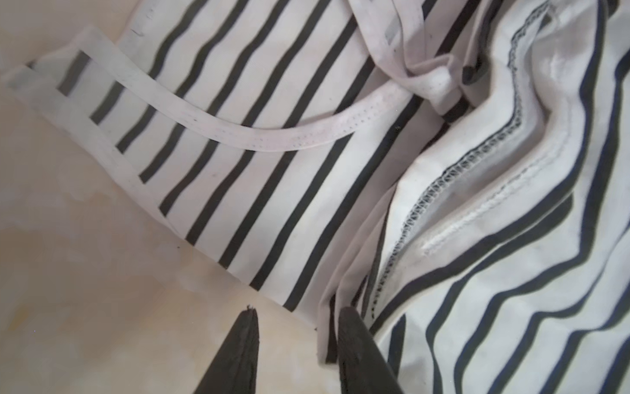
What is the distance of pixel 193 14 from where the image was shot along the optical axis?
137 mm

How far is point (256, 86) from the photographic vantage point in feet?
0.460

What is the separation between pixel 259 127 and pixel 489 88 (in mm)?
101

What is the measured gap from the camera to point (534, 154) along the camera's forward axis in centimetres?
10.8

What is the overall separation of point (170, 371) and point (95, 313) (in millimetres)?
46

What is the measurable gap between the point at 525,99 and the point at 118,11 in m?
0.192

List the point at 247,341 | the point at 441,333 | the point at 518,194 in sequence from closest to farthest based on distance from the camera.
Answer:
the point at 247,341, the point at 518,194, the point at 441,333

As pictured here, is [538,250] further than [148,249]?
No

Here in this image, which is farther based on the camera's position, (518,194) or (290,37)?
(290,37)

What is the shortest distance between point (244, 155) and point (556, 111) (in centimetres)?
12.8

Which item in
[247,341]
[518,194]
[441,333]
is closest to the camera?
[247,341]

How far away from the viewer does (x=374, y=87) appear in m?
0.143

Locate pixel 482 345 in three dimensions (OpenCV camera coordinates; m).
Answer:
(0.073, 0.060, 0.140)

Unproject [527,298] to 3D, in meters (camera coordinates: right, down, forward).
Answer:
(0.087, 0.039, 0.132)

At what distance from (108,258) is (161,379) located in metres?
0.061

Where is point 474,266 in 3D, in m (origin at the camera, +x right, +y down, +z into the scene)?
(0.062, 0.025, 0.123)

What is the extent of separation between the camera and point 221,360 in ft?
0.238

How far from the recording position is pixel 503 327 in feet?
0.455

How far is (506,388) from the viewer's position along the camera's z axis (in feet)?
0.462

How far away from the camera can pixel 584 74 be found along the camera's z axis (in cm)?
11.9

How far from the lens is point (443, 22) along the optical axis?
14.4cm

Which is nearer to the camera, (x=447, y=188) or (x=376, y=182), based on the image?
(x=447, y=188)

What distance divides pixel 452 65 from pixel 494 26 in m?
0.020
